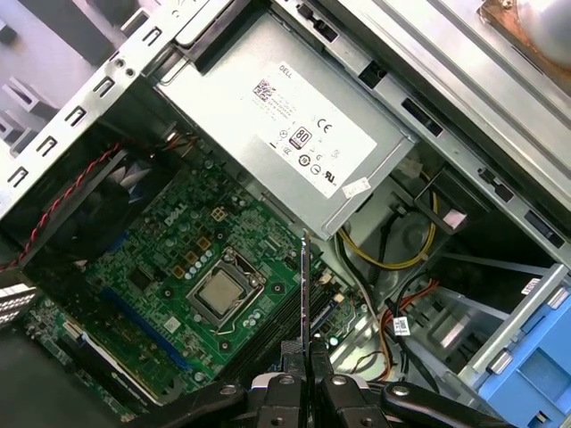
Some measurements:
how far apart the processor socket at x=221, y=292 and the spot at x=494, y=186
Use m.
0.243 m

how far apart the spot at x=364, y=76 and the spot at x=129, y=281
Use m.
0.279 m

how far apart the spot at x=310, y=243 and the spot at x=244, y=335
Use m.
0.109 m

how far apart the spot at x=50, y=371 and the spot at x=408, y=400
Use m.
0.354 m

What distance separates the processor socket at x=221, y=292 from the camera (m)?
0.337 m

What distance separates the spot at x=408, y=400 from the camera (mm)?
97 mm

